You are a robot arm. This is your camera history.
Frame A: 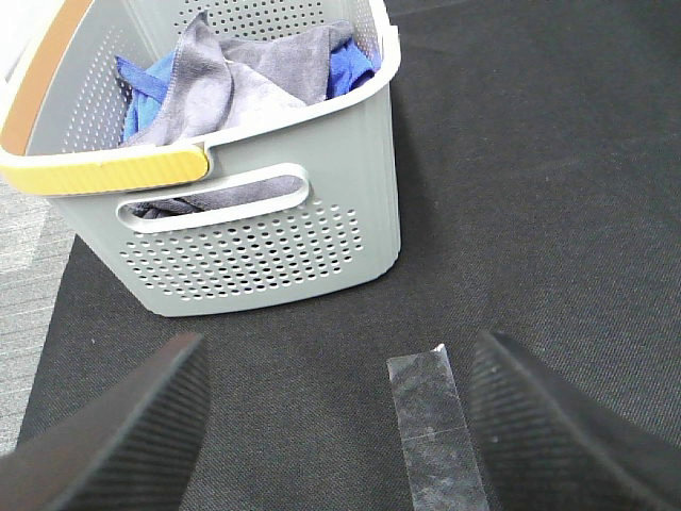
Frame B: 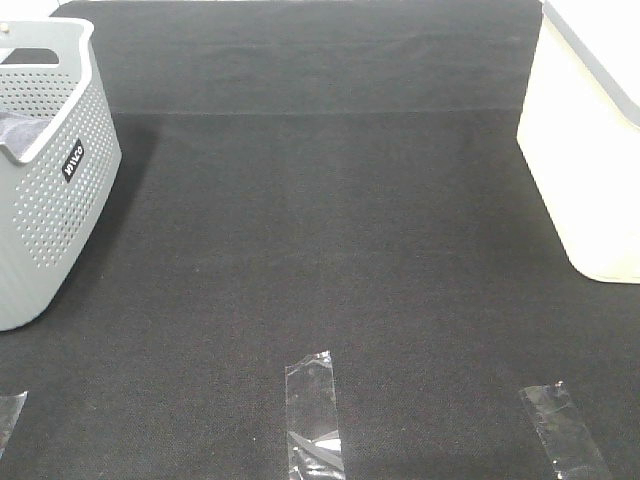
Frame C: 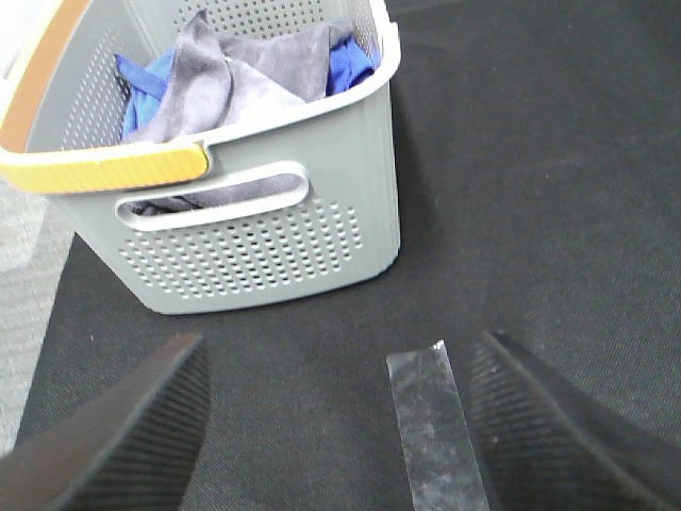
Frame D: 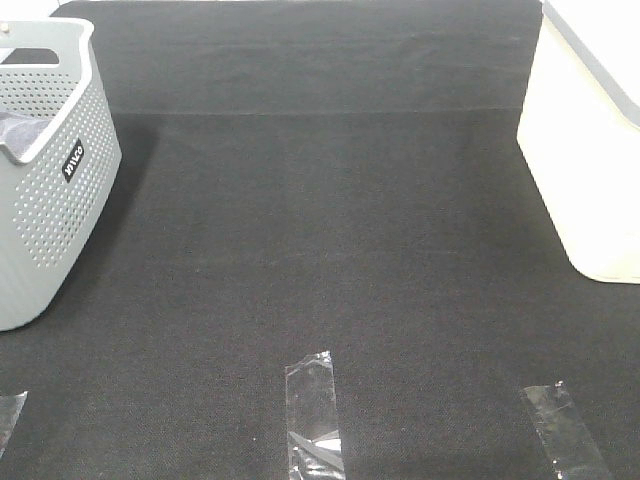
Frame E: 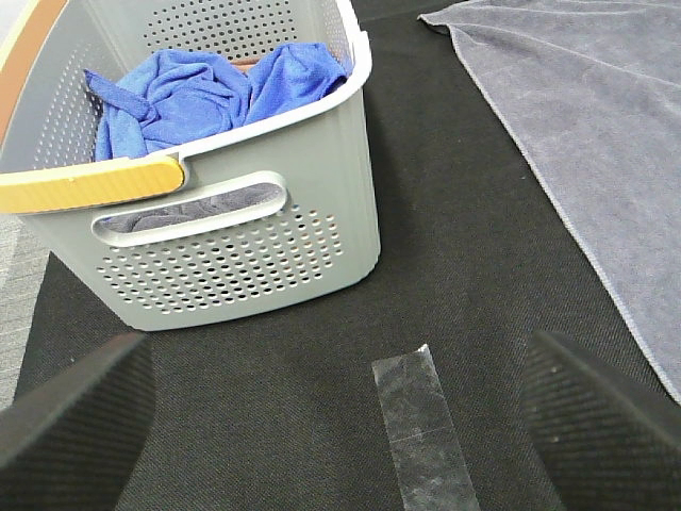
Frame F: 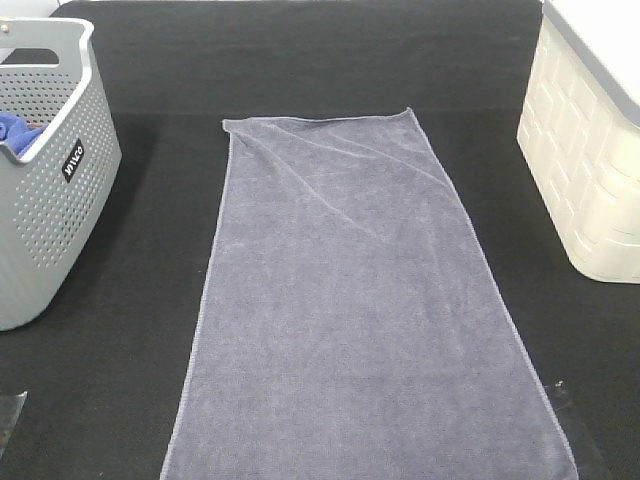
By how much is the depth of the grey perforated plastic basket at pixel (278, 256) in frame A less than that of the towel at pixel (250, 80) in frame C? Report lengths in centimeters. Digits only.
10.3

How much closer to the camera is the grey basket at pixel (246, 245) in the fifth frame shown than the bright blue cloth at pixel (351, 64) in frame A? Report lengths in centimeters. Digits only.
14.6

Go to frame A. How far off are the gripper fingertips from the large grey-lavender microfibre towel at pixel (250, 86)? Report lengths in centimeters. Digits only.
41.4

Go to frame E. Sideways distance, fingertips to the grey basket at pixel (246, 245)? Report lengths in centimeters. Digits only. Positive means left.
6.2

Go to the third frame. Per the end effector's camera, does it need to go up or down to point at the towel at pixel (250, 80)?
up

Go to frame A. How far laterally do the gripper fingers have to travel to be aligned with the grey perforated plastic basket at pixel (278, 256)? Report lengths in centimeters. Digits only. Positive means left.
4.1

